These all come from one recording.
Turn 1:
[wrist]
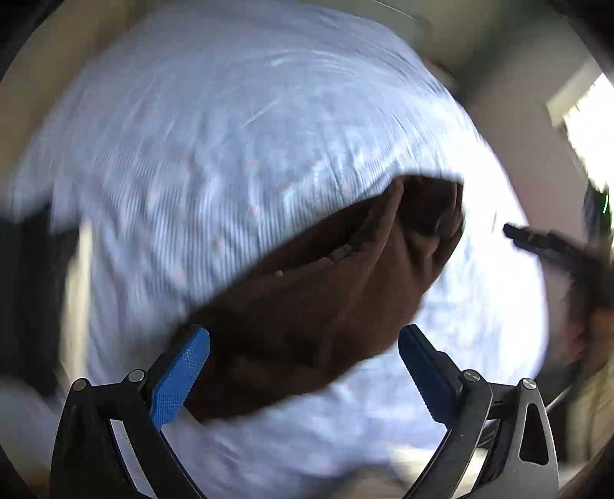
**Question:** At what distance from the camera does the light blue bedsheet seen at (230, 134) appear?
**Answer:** roughly 13.9 inches

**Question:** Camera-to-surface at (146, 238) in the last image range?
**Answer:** roughly 10.7 inches

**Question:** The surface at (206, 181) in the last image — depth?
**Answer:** roughly 12.5 inches

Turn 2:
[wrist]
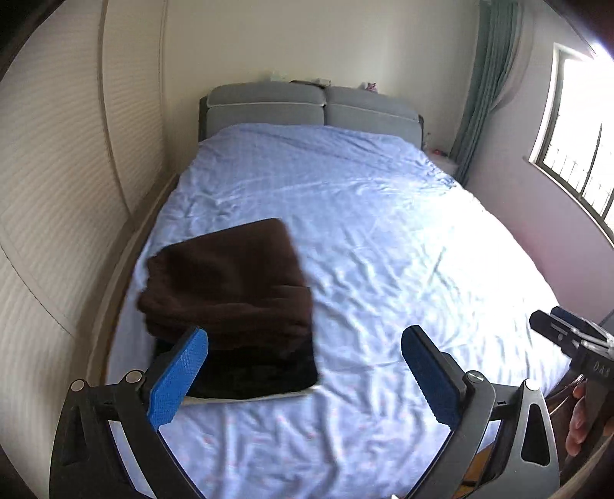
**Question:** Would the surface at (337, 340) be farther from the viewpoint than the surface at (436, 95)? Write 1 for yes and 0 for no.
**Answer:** 0

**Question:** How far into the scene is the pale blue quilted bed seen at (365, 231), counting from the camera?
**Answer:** roughly 31.9 inches

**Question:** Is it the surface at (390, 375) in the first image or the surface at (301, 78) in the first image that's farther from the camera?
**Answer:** the surface at (301, 78) in the first image

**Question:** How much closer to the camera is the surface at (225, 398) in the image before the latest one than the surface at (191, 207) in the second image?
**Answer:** 24.7 inches

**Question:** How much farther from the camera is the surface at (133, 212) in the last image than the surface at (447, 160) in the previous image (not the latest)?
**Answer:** 32.0 inches

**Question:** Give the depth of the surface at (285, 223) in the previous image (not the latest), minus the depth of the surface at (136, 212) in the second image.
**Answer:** -41.0 inches

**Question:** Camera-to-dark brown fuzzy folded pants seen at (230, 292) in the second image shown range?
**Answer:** roughly 14.1 inches

